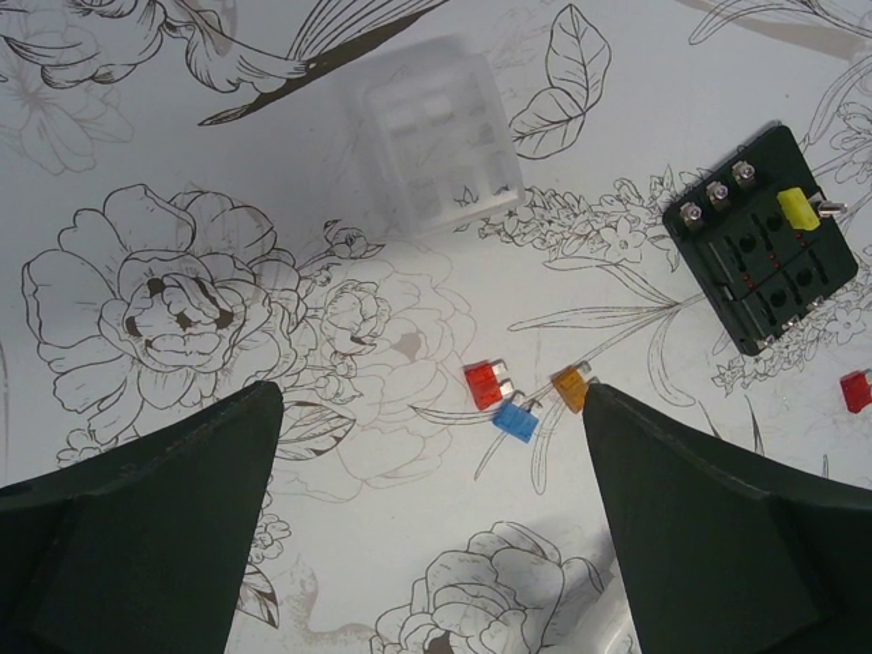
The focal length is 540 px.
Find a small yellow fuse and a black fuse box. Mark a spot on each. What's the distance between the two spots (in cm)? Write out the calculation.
Small yellow fuse: pixel (570, 382), depth ≈ 24.6 cm
Black fuse box: pixel (758, 237), depth ≈ 22.8 cm
Offset in the image plane ≈ 10.0 cm
Depth offset = 24.6 − 22.8 = 1.8 cm
Straight-line distance = √(offset in the image plane² + depth offset²) = √(10.0² + 1.8²) = 10.2 cm
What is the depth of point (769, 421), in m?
0.271
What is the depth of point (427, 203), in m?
0.223
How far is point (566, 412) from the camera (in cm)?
25.1
